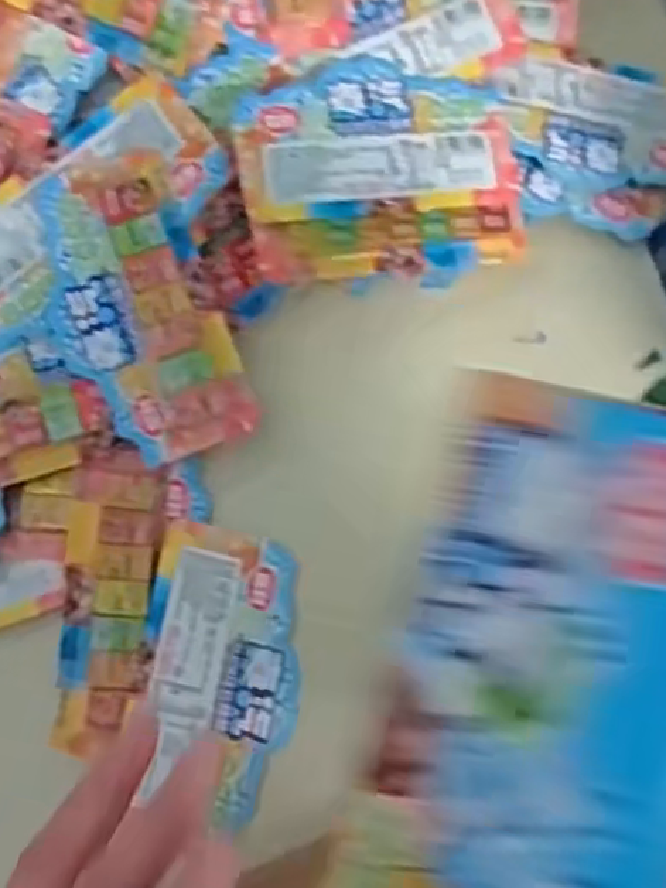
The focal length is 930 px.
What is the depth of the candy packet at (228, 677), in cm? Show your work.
Opposite edges: (241, 536), (224, 828)
Actual span ≈ 13.9 cm
Apparent span = √((241 − 224)² + (828 − 536)²) = 292 px
Distance from the camera = focal length × actual span ÷ apparent span = 930 × 13.9 ÷ 292 = 44.3 cm
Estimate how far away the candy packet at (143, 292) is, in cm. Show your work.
Opposite edges: (71, 171), (183, 458)
Actual span ≈ 14.9 cm
Apparent span = √((183 − 71)² + (458 − 171)²) = 308 px
Distance from the camera = focal length × actual span ÷ apparent span = 930 × 14.9 ÷ 308 = 45.0 cm
